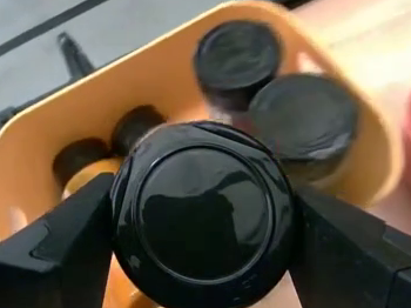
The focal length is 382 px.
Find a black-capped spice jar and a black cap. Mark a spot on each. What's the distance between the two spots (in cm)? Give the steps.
Black-capped spice jar: pixel (201, 211), depth ≈ 8.7 cm
Black cap: pixel (201, 166), depth ≈ 9.0 cm
Offset in the image plane ≈ 1.0 cm
Depth offset = 9.0 - 8.7 = 0.3 cm
Distance = sqrt(offset in the image plane^2 + depth offset^2) = sqrt(1.0^2 + 0.3^2) = 1.0 cm
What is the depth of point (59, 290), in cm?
6.2
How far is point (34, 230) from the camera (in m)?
0.07
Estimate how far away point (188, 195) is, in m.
0.09
